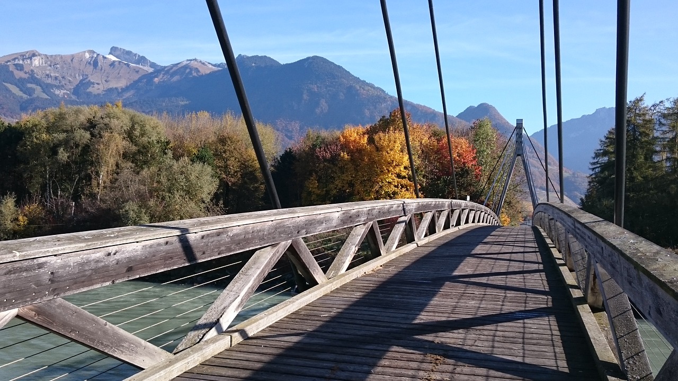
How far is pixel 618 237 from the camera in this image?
96.7 inches

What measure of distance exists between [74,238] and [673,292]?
1.97m

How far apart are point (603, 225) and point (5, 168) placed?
4353 cm

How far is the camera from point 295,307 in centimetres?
375

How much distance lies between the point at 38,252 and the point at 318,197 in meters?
37.1

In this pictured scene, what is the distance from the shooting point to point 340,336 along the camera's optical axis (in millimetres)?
3172

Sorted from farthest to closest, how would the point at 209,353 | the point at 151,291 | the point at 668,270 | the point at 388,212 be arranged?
the point at 151,291 → the point at 388,212 → the point at 209,353 → the point at 668,270

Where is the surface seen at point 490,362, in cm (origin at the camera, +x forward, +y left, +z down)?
(276, -74, 84)

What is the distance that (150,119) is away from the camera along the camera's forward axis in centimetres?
4062

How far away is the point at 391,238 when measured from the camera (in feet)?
21.4

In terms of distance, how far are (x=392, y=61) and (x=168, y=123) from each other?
4752cm

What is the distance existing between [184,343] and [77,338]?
0.81 meters

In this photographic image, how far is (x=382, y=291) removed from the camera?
4492 millimetres

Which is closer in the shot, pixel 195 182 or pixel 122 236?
pixel 122 236

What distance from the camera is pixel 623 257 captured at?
2.14 m

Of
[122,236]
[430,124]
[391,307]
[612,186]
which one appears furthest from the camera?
[430,124]

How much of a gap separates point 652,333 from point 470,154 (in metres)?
27.9

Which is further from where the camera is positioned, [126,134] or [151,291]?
[126,134]

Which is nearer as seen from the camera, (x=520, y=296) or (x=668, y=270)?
(x=668, y=270)

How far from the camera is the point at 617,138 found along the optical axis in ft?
13.1

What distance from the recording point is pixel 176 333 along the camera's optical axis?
14.2 metres

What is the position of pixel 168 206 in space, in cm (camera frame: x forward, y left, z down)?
(3253, 983, 93)

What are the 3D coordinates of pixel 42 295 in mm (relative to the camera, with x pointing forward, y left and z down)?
(1857, 979, 347)
